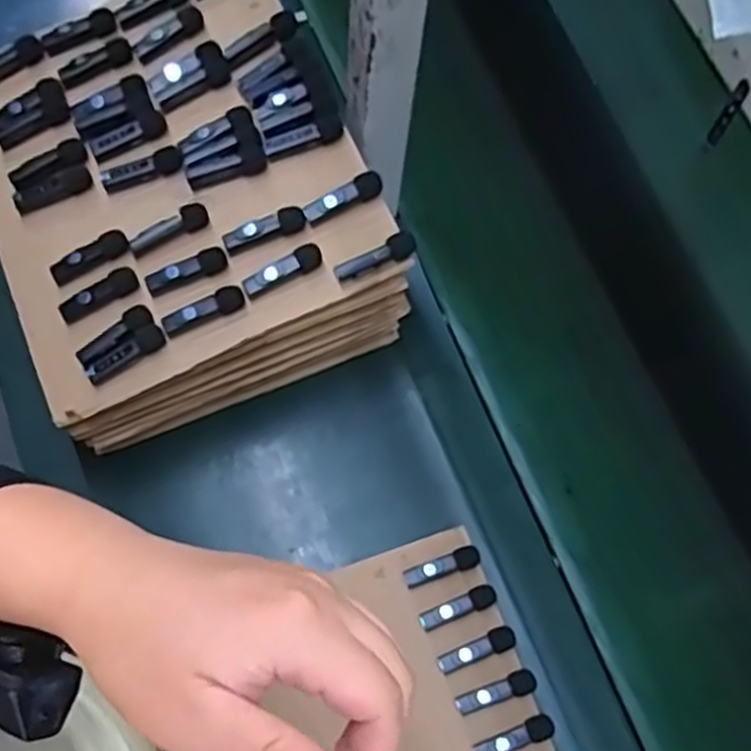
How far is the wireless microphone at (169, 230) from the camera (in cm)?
60.8
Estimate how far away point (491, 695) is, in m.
0.62
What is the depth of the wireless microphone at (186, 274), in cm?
59.8
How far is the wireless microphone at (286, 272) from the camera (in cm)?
58.6
